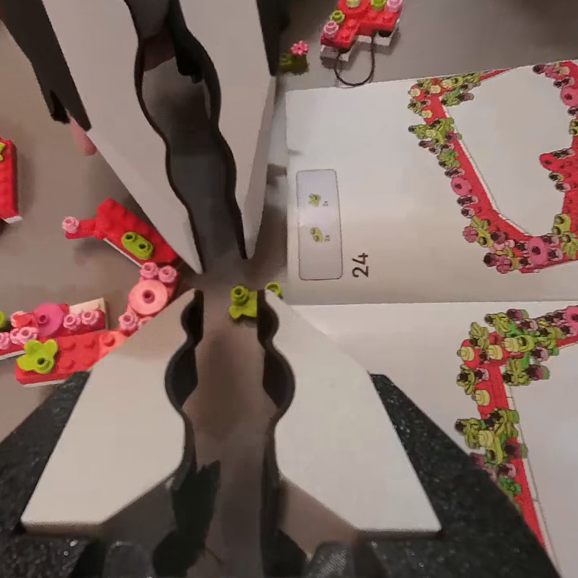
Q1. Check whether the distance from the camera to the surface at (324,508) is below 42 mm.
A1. no

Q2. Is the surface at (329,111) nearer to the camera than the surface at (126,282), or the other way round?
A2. surface at (126,282)

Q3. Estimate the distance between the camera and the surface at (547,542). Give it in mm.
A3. 130

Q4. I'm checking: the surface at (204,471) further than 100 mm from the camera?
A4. yes

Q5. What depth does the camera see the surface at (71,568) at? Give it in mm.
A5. 49

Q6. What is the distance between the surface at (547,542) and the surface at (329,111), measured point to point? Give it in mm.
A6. 196

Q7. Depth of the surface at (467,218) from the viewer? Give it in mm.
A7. 179

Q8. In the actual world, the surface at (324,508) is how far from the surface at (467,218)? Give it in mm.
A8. 146

